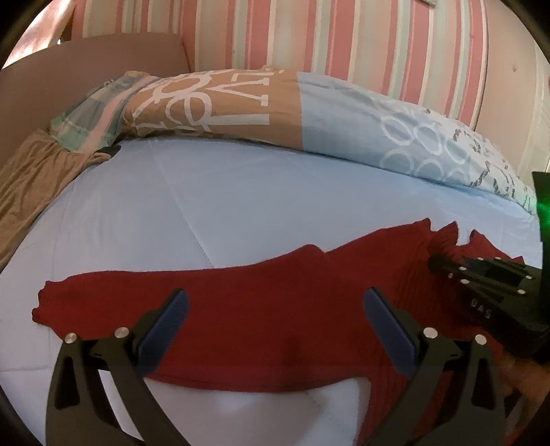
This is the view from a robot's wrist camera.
Query: If I drew a straight line from the spot at pixel column 217, row 295 to the spot at pixel column 291, row 85, how long would it be in centimetres? Roughly is fine. Write numbers in words.
Result: forty-nine centimetres
Query: Report the depth value at the spot at pixel column 276, row 137. (in centimetres) Roughly is fine. Write numbers in words.
Result: forty-seven centimetres
Query: Roughly how far is the spot at pixel column 441, row 208 from the spot at pixel column 237, row 327 in the actual scene in centimetres? Roughly is fine. Write numbers in words.
Result: forty-five centimetres
Query: What is the true 3D distance from the spot at pixel column 95, row 216 to the spot at pixel column 276, row 137 in centimetres? Roughly is fine. Write numbers in words.
Result: forty-one centimetres
Query: Give me the depth of the spot at pixel column 95, row 216. (in centimetres) Roughly is fine. Write numbers in words.
Result: twenty-seven centimetres
